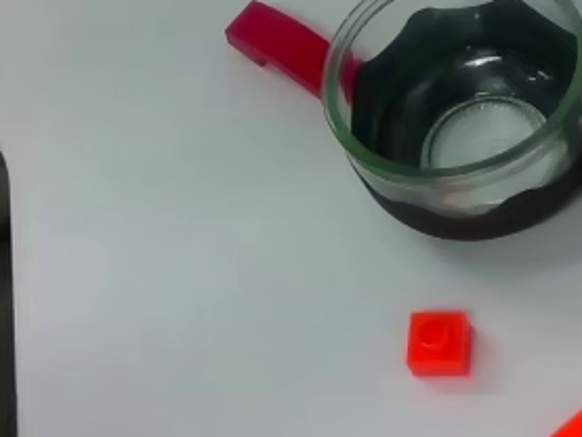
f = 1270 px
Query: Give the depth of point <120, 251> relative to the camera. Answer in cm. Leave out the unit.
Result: 41.2
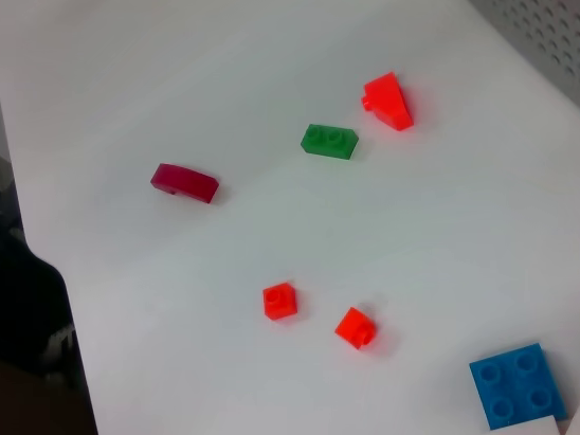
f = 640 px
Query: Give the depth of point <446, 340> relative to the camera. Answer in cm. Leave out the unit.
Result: 30.3
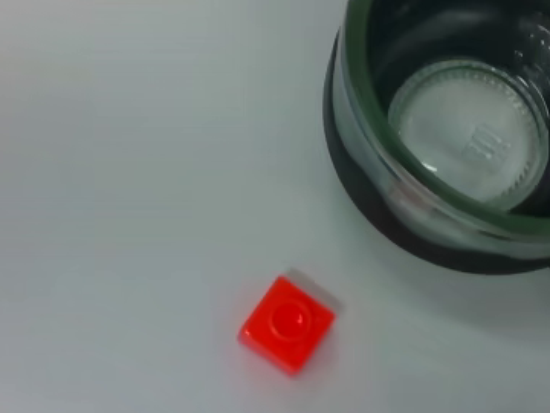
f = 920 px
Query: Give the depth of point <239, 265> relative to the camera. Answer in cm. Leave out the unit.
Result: 21.0
